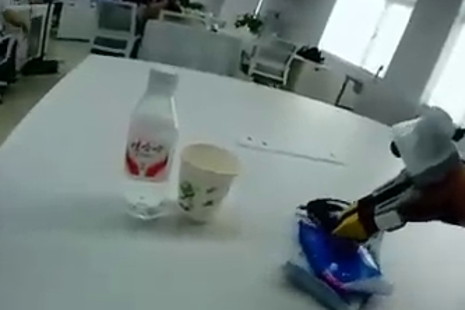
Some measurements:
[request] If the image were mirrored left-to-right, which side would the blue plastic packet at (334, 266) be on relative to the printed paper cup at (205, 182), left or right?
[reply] left
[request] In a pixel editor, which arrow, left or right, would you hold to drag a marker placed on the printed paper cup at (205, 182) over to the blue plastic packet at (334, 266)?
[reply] right
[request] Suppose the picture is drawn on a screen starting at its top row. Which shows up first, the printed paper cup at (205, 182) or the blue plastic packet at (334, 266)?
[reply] the printed paper cup
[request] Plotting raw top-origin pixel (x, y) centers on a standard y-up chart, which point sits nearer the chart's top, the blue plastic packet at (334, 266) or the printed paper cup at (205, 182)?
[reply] the blue plastic packet
